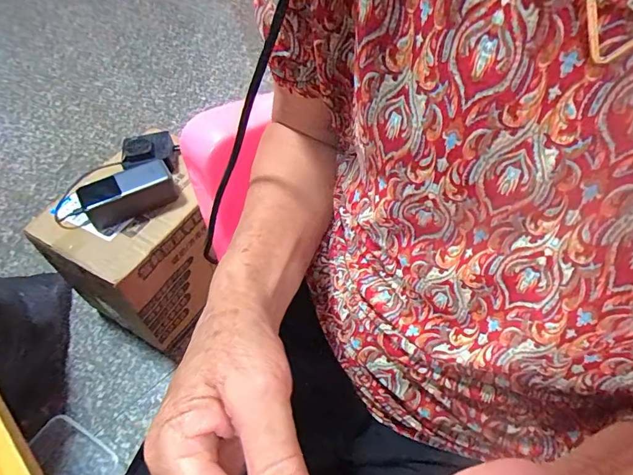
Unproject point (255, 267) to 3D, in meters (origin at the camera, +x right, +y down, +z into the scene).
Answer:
(-0.035, 0.017, 0.241)

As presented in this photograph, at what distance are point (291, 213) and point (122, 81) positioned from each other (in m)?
1.347

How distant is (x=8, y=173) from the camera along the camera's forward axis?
1.149 metres

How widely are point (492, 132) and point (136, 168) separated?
1.944 feet

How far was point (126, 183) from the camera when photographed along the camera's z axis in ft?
2.042

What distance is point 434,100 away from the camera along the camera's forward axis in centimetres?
17.9

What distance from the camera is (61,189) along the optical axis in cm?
111.0

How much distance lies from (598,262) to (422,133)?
93 millimetres

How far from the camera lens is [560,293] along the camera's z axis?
18.7 cm

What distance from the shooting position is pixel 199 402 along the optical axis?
0.171 metres

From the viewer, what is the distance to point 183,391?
173mm

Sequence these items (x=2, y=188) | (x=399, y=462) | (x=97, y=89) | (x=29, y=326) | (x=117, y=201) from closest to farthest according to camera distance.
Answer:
1. (x=399, y=462)
2. (x=117, y=201)
3. (x=29, y=326)
4. (x=2, y=188)
5. (x=97, y=89)

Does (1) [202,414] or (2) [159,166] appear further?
(2) [159,166]

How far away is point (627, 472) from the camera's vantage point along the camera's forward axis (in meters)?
0.169

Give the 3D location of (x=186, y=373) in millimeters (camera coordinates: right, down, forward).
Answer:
(-56, 59, 179)

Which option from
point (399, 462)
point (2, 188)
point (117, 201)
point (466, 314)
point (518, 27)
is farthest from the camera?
point (2, 188)

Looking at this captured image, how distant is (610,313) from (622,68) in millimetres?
95

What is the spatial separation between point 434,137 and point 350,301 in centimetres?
14.1

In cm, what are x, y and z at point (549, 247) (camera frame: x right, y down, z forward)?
(10.5, 0.4, 18.5)

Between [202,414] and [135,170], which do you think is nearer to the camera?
[202,414]

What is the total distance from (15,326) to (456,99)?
768 mm

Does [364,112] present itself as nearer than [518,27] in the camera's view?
No

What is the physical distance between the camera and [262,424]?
165 millimetres
